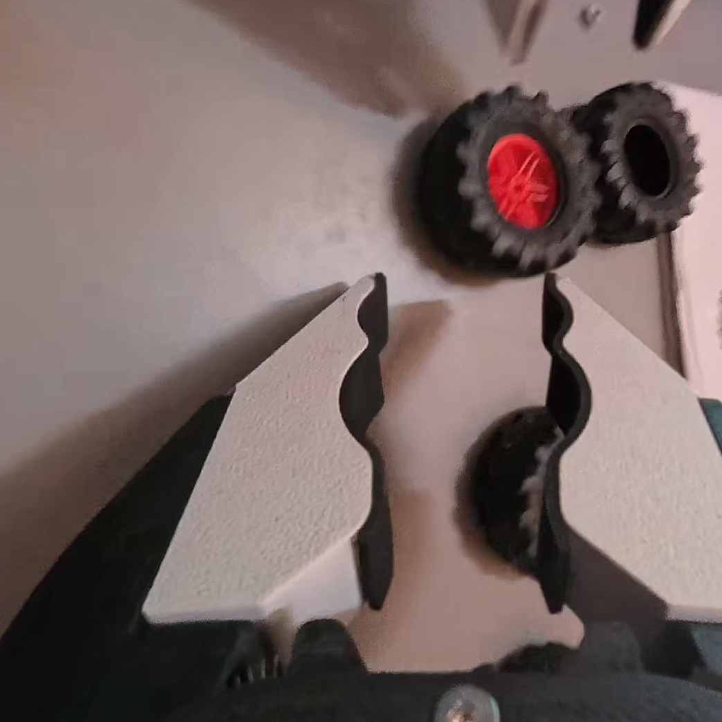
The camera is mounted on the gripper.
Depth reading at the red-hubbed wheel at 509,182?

~6.3 in

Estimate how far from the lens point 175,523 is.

~3.1 in

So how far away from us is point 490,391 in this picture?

~7.2 in

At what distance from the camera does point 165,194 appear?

~5.9 in

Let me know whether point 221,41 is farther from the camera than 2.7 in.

yes

